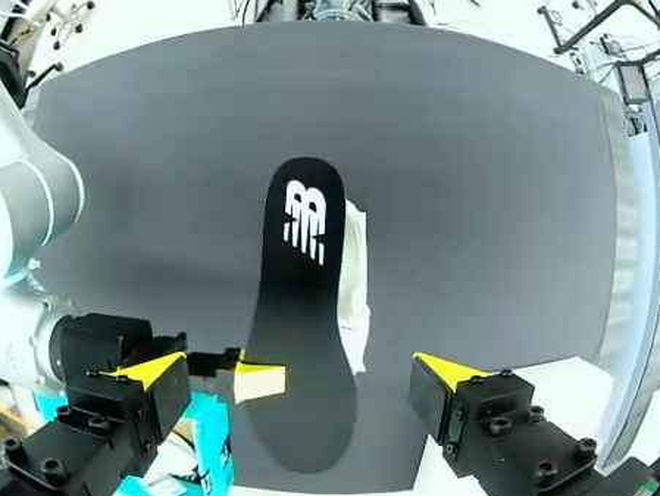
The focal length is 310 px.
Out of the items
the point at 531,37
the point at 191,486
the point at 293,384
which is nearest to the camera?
the point at 293,384

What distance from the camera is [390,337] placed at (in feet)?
1.691

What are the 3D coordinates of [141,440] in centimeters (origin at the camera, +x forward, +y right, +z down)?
(6.1, -5.0, 5.4)

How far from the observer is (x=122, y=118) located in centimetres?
49.2

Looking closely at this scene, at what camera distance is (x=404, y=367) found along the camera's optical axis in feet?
1.701

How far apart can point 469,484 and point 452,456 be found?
0.594 metres

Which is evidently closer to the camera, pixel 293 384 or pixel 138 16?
pixel 293 384

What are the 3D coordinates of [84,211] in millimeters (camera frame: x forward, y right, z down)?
(501, -513, -76)

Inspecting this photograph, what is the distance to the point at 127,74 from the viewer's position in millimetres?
486

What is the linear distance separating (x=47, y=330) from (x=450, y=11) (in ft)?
6.220

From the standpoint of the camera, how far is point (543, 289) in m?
0.515

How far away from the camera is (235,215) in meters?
0.502

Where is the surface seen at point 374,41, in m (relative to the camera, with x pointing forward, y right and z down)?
(0.486, 0.091, -0.383)

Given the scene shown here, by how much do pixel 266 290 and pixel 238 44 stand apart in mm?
515

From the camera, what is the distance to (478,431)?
2.29 inches

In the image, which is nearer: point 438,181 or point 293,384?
point 293,384

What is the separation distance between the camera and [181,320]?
0.512 meters

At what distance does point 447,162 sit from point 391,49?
237mm

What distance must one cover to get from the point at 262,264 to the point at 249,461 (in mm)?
552

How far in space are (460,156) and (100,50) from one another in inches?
80.53

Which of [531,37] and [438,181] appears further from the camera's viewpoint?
[531,37]

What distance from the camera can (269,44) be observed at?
0.486 meters

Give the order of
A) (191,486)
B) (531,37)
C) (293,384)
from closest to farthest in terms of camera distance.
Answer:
1. (293,384)
2. (191,486)
3. (531,37)
